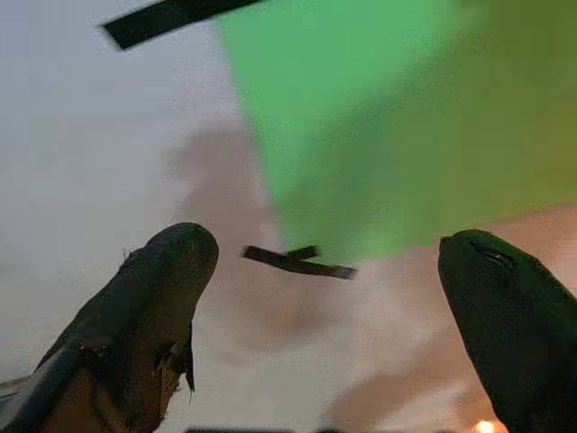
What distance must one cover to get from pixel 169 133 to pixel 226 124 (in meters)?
0.040

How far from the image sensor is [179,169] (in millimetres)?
273

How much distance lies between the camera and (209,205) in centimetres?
29.8

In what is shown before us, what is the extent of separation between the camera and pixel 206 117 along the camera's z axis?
252mm

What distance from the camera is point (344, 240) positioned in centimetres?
34.8

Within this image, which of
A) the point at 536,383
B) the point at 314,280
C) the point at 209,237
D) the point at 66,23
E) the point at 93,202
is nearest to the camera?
the point at 536,383

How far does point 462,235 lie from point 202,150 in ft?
0.696

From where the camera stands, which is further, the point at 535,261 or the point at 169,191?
the point at 169,191

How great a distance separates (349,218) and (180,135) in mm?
161

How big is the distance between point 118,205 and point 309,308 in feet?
0.742

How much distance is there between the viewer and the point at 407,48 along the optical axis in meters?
0.246

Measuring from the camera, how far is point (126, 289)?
0.069 meters

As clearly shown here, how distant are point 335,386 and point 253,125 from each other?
0.428 meters

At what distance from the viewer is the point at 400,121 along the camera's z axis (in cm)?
28.0

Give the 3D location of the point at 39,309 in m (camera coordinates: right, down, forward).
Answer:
(-0.231, 0.081, 0.337)

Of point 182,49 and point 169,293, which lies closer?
point 169,293

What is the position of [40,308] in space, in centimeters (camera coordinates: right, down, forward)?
(-22.9, 8.0, 33.7)

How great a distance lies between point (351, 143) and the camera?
28.5 cm

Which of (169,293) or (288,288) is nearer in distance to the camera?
(169,293)

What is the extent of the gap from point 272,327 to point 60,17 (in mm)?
334

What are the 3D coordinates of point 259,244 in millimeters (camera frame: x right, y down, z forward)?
(-28, 21, 332)

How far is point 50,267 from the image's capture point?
309 mm

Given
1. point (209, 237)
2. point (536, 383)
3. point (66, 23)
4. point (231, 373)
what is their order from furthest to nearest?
point (231, 373) → point (66, 23) → point (209, 237) → point (536, 383)
